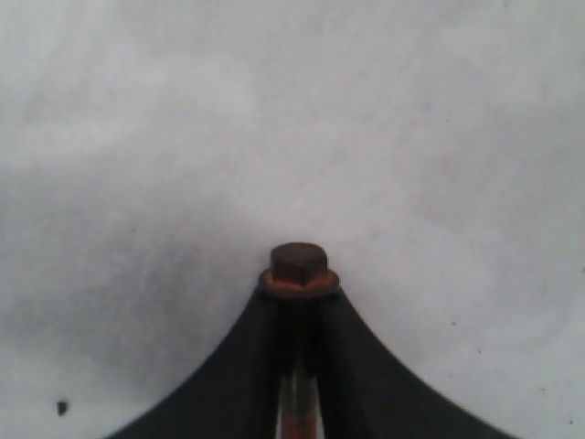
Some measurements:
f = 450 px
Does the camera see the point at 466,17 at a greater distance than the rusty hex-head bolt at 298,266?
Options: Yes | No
Yes
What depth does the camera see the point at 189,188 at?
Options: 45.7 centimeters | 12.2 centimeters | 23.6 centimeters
12.2 centimeters
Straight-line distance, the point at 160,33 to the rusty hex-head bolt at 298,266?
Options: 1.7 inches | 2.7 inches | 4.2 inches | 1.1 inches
2.7 inches
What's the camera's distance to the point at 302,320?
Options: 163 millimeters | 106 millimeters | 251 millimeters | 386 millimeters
106 millimeters
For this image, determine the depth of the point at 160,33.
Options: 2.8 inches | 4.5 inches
4.5 inches
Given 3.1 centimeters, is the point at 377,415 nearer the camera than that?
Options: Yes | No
No
